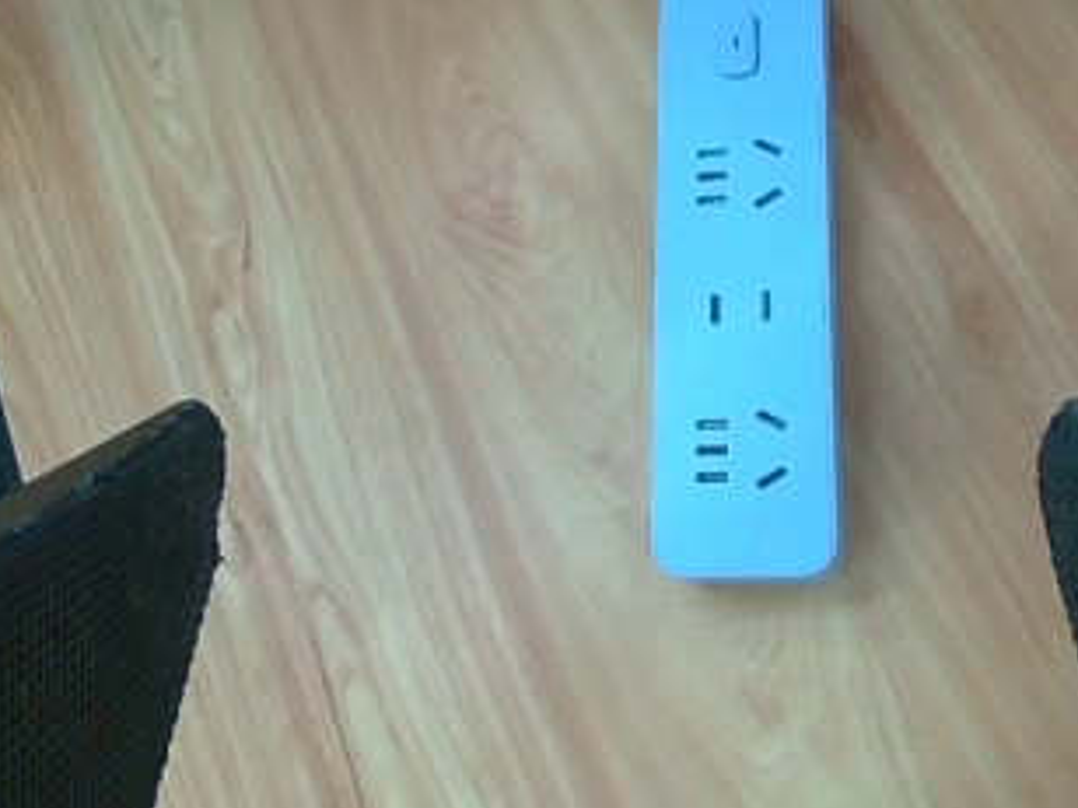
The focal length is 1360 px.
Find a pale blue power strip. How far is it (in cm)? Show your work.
Position in the image: (747, 477)
Edges: (656, 250), (831, 250)
Size in pixels = 831 − 656 = 175 px
Physical size ≈ 4.3 cm
Depth = focal length × physical size ÷ size in pixels = 1360 × 4.3 ÷ 175 = 33.4 cm
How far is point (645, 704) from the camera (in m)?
0.333
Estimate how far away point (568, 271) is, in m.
0.374
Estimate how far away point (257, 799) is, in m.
0.349
